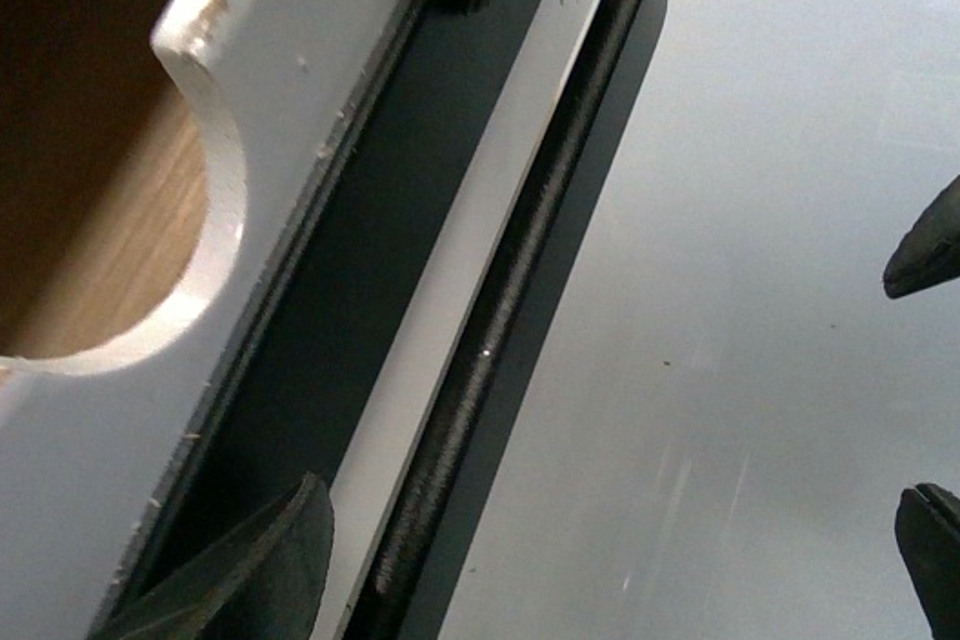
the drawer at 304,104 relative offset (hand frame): Left 38 millimetres; up 51 millimetres; forward 17 millimetres
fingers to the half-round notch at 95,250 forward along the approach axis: 105 millimetres
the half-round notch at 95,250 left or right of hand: Left
